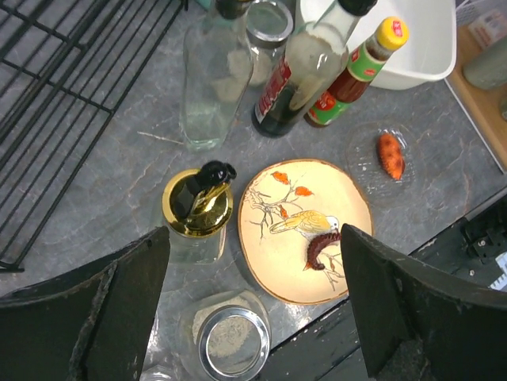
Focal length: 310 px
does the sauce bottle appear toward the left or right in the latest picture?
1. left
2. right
2

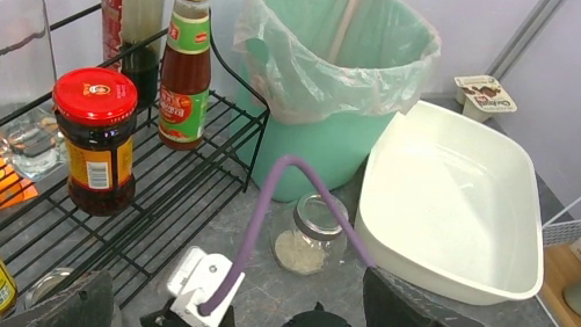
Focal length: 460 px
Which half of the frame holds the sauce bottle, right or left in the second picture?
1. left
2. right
1

